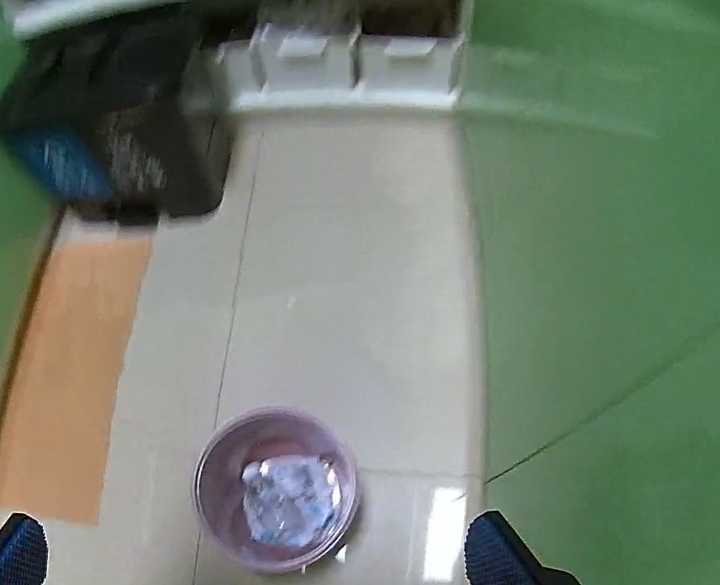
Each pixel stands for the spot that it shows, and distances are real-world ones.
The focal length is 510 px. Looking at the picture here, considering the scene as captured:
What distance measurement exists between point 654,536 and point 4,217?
1.12 metres

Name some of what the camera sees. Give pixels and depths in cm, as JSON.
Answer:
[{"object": "bottle", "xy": [290, 494], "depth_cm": 69.9}, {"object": "pedal bin", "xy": [121, 126], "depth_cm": 77.2}, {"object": "pale floor", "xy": [336, 283], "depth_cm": 95.6}, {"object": "pink bin", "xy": [220, 515], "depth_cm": 64.2}, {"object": "mat", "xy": [71, 391], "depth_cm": 85.4}]

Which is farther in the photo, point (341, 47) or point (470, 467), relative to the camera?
point (341, 47)

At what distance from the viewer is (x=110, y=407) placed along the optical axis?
0.84 metres

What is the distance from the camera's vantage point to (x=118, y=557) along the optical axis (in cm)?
70.8

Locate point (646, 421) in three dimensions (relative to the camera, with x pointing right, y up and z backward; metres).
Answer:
(0.196, -0.075, -0.294)

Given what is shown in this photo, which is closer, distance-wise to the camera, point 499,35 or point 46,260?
point 499,35

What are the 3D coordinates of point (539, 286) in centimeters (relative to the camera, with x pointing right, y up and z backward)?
(21.0, 1.3, -56.7)

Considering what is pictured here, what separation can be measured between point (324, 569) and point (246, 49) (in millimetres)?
1007

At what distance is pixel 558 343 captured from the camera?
49.2 cm

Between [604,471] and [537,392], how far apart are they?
20.1 centimetres

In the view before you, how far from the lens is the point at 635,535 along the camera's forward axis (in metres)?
0.28

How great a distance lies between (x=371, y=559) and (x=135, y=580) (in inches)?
15.93

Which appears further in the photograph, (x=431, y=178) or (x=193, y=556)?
(x=431, y=178)

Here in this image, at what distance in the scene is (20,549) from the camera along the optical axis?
2.89 inches

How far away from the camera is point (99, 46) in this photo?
80.3cm

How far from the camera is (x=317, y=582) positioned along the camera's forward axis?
701 mm

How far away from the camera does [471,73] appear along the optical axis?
3.035 feet
